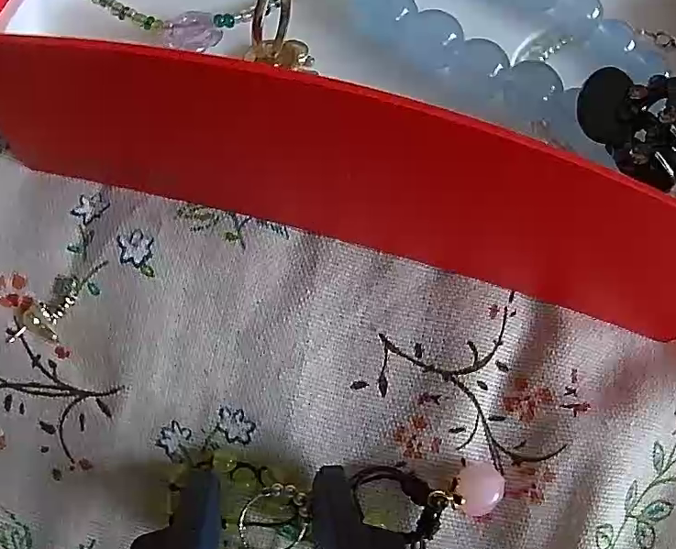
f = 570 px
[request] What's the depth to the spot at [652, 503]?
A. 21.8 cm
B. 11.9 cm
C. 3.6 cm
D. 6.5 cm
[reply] B. 11.9 cm
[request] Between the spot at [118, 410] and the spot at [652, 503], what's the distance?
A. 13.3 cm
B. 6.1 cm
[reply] A. 13.3 cm
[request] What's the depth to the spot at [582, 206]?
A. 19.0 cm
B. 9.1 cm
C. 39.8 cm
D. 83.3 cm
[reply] B. 9.1 cm
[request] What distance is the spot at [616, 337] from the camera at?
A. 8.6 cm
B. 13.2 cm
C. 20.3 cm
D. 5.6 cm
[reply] B. 13.2 cm
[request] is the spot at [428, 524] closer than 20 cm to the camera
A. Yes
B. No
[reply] A. Yes
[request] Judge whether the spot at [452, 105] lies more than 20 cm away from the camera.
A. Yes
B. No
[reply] B. No
